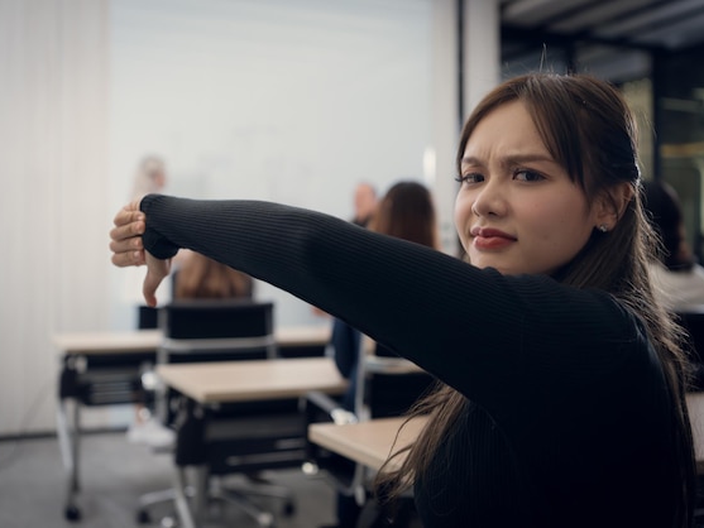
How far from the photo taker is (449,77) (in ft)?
21.5

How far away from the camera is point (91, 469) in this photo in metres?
4.43

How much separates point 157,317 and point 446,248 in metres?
2.78

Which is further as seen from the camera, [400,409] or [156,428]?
[156,428]

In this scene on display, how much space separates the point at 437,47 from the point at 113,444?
3970mm

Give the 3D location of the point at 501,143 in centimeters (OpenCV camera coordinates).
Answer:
(17, -13, 88)

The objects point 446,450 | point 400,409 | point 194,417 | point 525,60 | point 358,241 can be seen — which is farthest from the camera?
point 525,60

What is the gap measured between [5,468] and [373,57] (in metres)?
3.99

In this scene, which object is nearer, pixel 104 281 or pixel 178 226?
pixel 178 226

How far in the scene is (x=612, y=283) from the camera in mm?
891

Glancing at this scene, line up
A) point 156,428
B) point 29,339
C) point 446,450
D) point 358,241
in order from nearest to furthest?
1. point 358,241
2. point 446,450
3. point 156,428
4. point 29,339

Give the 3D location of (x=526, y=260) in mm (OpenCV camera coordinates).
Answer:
(188, -3, 862)

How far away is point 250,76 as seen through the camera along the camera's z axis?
583 cm

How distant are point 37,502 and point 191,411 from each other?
1505 mm

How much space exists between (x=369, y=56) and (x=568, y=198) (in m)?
5.70

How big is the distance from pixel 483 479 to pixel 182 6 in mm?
5403

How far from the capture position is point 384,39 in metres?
6.44

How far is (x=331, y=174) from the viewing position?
6108 mm

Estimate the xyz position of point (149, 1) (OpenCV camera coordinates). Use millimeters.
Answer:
(-1412, -1831, 5532)

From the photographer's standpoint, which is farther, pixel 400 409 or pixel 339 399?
pixel 339 399

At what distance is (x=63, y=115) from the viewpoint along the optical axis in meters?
5.28

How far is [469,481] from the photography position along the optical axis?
2.58ft

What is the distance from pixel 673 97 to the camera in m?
7.22
